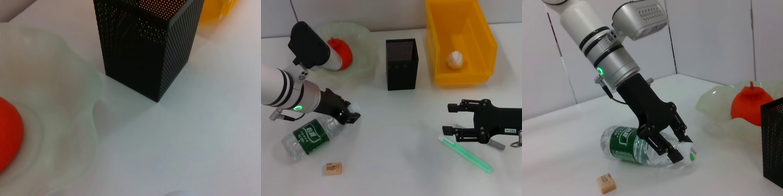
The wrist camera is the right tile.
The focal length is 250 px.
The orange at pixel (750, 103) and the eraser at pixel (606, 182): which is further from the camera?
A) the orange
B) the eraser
A
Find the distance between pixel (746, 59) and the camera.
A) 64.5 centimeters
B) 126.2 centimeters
A
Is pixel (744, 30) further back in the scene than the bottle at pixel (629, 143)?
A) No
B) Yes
B
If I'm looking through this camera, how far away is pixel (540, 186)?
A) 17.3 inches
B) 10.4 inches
A
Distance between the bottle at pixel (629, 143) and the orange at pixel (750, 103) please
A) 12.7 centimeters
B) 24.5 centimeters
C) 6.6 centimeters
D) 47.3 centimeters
B
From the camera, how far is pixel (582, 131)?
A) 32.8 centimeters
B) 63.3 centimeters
B
